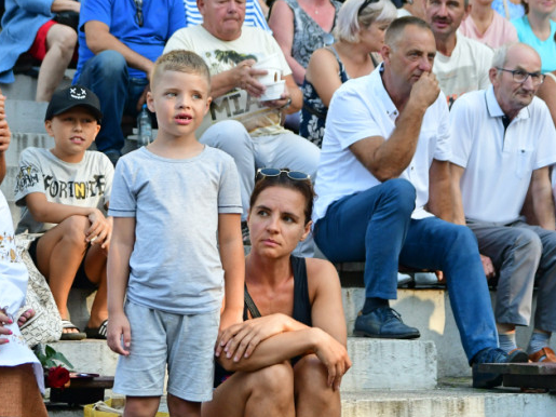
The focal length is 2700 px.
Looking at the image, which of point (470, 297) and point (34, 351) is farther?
point (470, 297)

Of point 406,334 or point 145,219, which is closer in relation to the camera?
point 145,219

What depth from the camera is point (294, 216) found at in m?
9.47

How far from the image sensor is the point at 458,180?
13.7 metres

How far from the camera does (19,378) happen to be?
8947 mm

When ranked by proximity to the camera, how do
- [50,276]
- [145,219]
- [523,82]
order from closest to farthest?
[145,219]
[50,276]
[523,82]

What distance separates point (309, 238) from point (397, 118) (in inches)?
36.9

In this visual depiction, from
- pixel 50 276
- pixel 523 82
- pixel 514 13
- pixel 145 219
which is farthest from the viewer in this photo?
pixel 514 13

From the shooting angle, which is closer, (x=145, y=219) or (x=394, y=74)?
(x=145, y=219)

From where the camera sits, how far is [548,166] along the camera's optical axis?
1447cm

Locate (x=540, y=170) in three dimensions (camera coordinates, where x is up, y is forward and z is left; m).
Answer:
(0.20, 14.22, -1.38)

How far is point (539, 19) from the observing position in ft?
63.2

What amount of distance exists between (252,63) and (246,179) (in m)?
0.73

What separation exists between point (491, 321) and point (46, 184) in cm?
209

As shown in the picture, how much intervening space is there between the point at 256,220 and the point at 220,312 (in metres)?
0.56

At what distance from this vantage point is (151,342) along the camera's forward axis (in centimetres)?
874

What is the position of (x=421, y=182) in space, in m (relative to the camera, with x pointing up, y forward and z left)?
(0.13, 13.28, -0.71)

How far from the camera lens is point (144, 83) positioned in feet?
49.2

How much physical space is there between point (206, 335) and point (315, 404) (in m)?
0.42

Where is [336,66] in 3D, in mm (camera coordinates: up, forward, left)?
(786, 14960, -323)

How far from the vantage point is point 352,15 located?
49.3 feet

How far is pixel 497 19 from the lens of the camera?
1840cm

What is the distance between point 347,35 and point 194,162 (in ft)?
20.2
